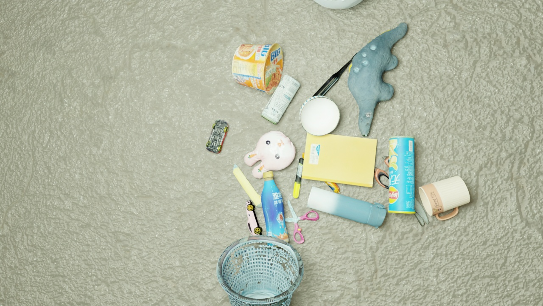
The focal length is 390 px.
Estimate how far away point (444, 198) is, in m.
1.028
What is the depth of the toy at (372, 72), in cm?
113.3
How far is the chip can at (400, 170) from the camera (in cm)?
107.9
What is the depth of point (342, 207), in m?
1.083
